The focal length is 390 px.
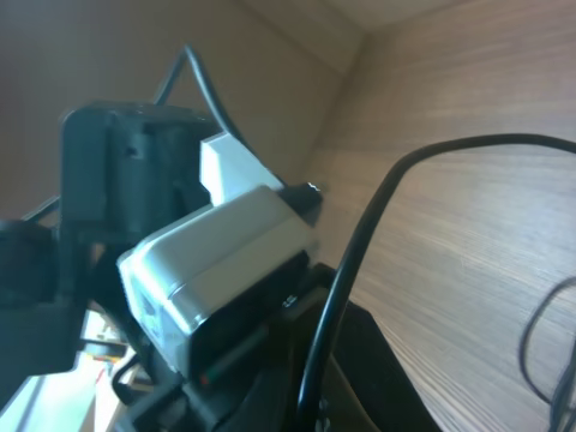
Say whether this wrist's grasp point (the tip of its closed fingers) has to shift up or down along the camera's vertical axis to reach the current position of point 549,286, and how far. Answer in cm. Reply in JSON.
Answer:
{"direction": "down", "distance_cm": 3.2}

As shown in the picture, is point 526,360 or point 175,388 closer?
point 175,388

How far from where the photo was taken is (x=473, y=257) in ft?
1.421

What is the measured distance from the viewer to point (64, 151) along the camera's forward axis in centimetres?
16.7

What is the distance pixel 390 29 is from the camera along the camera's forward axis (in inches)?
30.19

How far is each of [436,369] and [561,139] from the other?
0.905 ft

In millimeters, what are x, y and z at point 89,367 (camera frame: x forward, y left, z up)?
(2327, 1167, -895)

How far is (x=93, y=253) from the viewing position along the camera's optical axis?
0.189 metres

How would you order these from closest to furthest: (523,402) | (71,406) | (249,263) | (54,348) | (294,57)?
(249,263)
(54,348)
(523,402)
(294,57)
(71,406)

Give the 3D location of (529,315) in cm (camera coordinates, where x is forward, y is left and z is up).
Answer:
(36.0, -23.1, -9.5)

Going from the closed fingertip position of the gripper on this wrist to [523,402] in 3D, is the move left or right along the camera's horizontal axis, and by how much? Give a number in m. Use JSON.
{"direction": "right", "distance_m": 0.208}

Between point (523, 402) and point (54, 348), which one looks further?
point (523, 402)

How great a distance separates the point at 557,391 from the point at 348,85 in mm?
676

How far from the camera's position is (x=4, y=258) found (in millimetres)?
172

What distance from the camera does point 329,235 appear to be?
695 millimetres

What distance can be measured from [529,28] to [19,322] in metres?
0.593

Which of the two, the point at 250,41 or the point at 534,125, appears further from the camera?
the point at 250,41

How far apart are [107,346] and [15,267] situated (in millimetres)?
2173

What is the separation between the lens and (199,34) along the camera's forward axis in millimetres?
742

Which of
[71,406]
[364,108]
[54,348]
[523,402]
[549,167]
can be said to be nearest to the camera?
[54,348]

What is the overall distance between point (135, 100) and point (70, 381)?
2.203 metres

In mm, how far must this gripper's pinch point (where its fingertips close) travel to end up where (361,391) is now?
38

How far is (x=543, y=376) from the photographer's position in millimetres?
333

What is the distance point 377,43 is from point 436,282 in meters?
0.545

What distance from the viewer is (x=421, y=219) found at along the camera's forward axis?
0.520 meters

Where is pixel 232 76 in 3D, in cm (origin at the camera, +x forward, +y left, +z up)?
(77.7, 11.0, 27.8)

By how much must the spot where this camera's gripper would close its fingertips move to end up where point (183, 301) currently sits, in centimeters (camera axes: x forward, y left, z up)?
(0.2, 2.9, 1.4)
